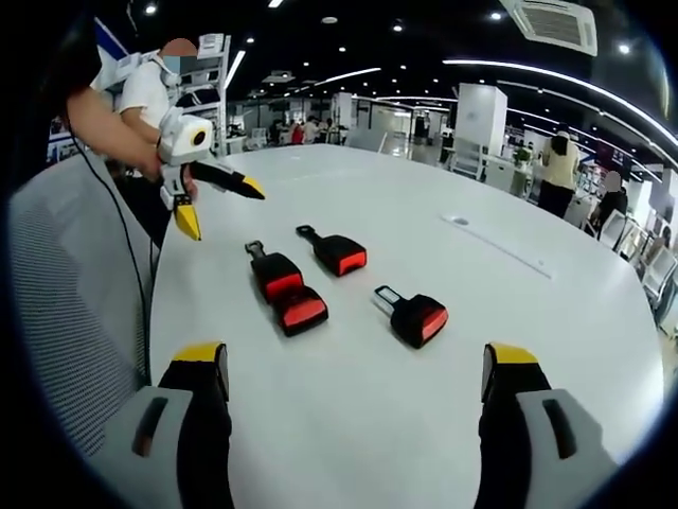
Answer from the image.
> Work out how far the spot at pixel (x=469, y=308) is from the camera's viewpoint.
0.265 m
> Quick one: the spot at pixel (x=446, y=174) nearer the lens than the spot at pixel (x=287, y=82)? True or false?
True
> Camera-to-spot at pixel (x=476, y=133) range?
3.460 m
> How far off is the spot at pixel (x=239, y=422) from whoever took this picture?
0.129 m
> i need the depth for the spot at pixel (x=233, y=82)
3.913 m
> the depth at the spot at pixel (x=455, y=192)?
0.745 m
